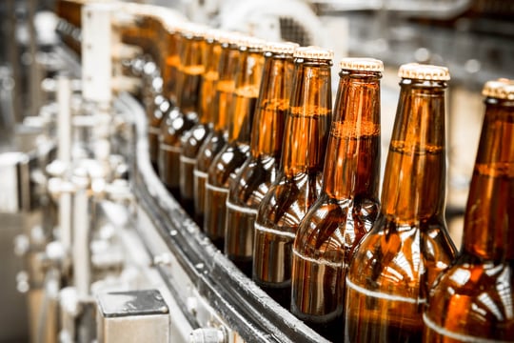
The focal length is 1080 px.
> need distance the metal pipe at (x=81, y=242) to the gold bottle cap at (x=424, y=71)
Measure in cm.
approximately 84.1cm
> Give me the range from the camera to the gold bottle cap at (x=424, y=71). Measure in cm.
approximately 65.7cm
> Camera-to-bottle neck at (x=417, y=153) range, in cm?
approximately 67.9cm
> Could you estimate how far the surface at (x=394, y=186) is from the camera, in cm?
approximately 69.1cm
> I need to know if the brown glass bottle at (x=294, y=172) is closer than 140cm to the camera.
yes
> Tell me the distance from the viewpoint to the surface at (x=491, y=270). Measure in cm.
approximately 63.3cm
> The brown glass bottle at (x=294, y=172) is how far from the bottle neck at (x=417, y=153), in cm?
approximately 15.4cm
